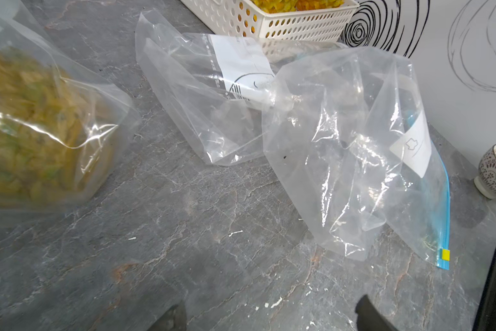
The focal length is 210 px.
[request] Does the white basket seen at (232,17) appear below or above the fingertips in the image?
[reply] In the image, the white basket seen at (232,17) is above the fingertips.
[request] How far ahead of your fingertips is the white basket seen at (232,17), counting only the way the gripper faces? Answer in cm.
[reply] Looks like 35.3 centimeters.
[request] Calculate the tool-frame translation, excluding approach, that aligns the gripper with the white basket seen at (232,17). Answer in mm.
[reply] Move 58 millimeters left and 165 millimeters up.
